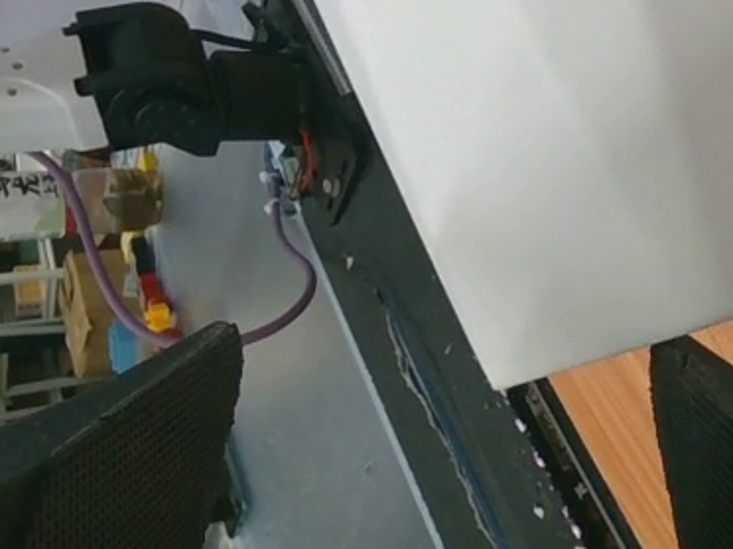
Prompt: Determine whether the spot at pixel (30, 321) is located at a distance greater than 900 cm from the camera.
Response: No

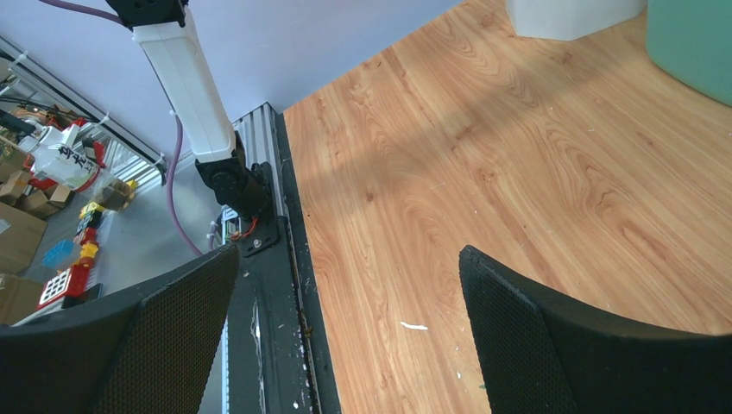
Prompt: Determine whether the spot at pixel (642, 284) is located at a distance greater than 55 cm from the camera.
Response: No

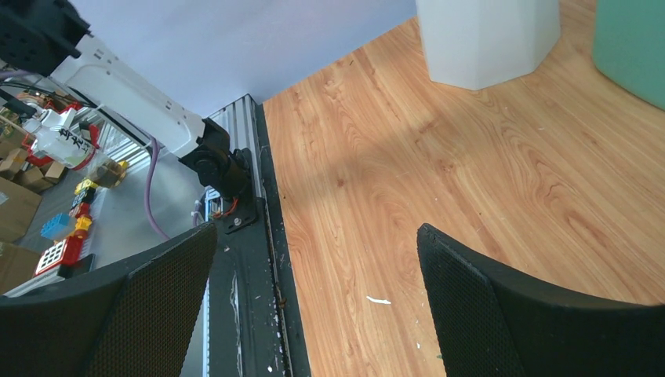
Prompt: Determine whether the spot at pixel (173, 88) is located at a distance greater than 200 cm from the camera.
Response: No

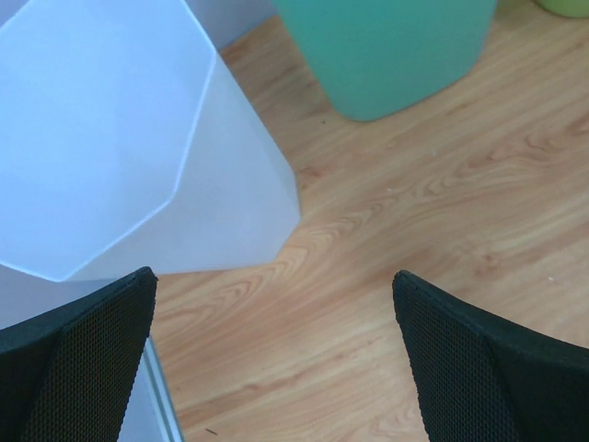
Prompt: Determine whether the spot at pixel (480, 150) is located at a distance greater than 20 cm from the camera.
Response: Yes

